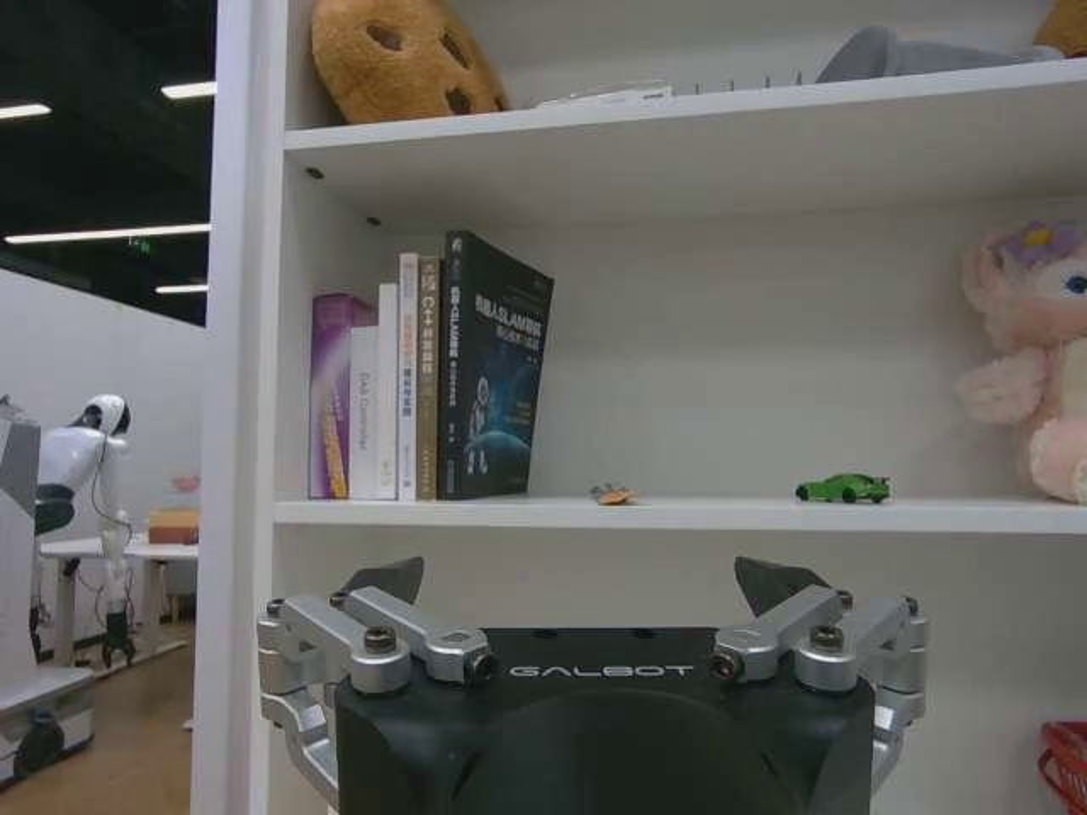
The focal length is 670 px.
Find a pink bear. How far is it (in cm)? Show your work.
Pixel: (1025, 279)
Endpoints: (1022, 228), (1022, 472)
Size in pixels = 472 - 228 = 244 px
Actual size ≈ 24.2 cm
Distance = focal length * actual size / size in pixels = 670 * 24.2 / 244 = 66.5 cm
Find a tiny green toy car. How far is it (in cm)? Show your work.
Pixel: (851, 488)
Endpoints: (797, 489), (889, 489)
Size in pixels = 889 - 797 = 92 px
Actual size ≈ 7.5 cm
Distance = focal length * actual size / size in pixels = 670 * 7.5 / 92 = 54.6 cm
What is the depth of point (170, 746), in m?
2.57
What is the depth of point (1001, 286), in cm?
64.9
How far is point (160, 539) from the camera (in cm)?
310.1
